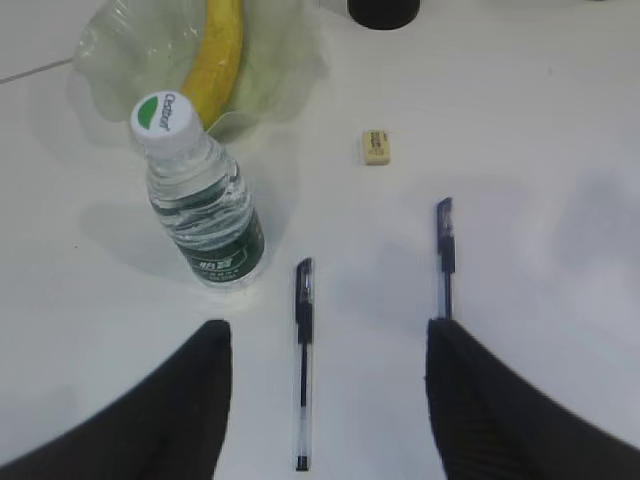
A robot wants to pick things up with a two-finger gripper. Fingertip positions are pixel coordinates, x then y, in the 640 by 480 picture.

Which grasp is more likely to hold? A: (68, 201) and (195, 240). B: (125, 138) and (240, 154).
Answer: B

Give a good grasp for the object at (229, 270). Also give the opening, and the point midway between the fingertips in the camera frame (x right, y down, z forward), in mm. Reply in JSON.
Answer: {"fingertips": [[133, 180], [233, 141]], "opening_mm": 58, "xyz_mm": [-75, -35, 271]}

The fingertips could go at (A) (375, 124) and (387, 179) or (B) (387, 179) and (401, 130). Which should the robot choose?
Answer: A

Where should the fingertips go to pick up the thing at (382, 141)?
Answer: [[351, 151], [399, 150]]

